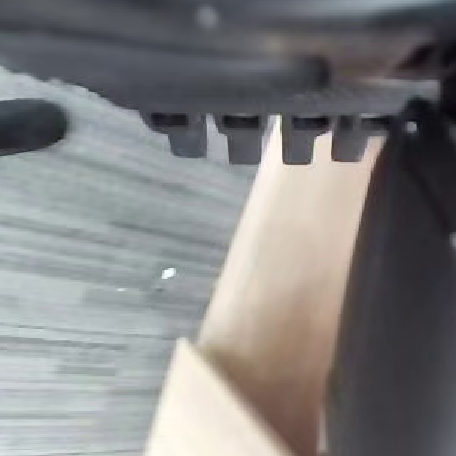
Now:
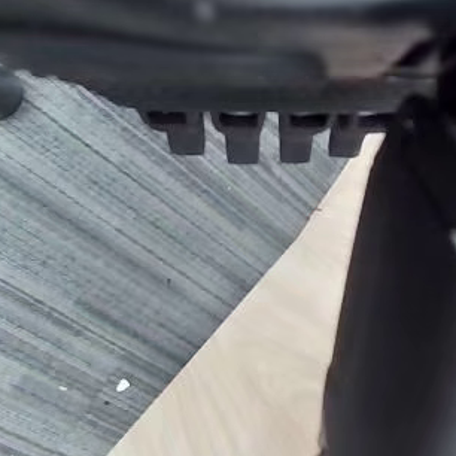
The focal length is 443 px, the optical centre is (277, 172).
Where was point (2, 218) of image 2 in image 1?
[18, 172]
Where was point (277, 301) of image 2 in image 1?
[272, 178]
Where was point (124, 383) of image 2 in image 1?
[167, 275]
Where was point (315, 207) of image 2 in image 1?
hidden
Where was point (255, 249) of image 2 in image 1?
hidden
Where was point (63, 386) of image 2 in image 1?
[120, 290]
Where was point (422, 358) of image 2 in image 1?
on the gripper
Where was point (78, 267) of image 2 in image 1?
[97, 195]
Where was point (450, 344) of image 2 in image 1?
on the gripper
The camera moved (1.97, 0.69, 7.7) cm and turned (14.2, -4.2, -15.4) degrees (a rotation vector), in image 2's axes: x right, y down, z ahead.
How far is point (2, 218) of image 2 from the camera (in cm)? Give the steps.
In image 1: (18, 172)
Lens distortion: small
Corrected for the turn = (18, 172) rotated by (-14.2, 4.2, 15.4) degrees = (51, 217)
Disparity in x = 51 - 2 = 49 px
Pixels from centre = 51 - 277 = -226 px
Depth = (focal length * move right - pixels from centre * move ahead) / disparity = (443 * 1.97 - (-226) * 7.7) / 49 = (872.71 - (-1740.2)) / 49 = 2612.91 / 49 = 53.3 cm
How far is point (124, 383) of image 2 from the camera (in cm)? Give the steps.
In image 1: (167, 275)
Lens distortion: small
Corrected for the turn = (167, 275) rotated by (-14.2, 4.2, 15.4) degrees = (153, 364)
Disparity in x = 153 - 124 = 29 px
Pixels from centre = 153 - 277 = -124 px
Depth = (focal length * move right - pixels from centre * move ahead) / disparity = (443 * 1.97 - (-124) * 7.7) / 29 = (872.71 - (-954.8)) / 29 = 1827.51 / 29 = 63.0 cm
